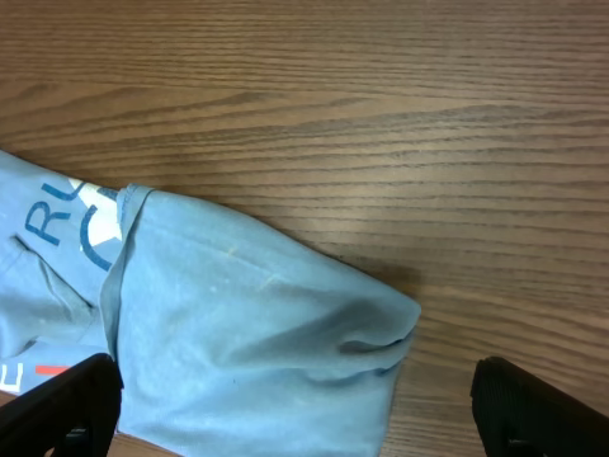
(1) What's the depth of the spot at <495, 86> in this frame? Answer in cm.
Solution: 26.1
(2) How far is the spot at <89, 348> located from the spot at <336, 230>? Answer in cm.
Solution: 21.4
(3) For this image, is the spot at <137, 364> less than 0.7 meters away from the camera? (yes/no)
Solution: yes
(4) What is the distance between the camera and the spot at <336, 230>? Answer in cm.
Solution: 28.5
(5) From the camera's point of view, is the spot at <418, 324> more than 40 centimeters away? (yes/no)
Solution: no
